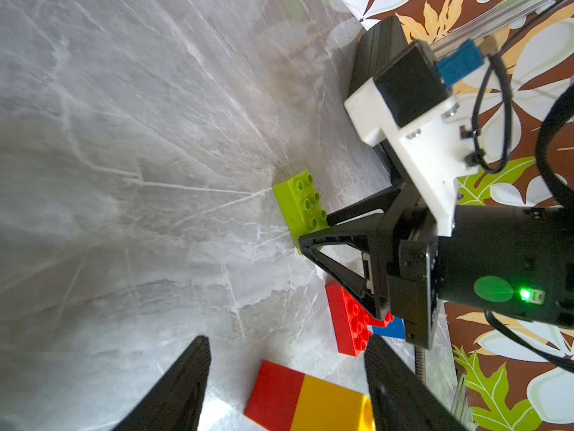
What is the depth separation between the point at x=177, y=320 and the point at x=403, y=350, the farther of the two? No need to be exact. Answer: approximately 219 mm
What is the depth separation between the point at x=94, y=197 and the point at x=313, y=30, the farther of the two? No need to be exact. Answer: approximately 187 mm
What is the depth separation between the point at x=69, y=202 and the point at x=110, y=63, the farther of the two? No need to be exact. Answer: approximately 20 mm
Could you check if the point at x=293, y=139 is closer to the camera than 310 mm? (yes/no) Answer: yes
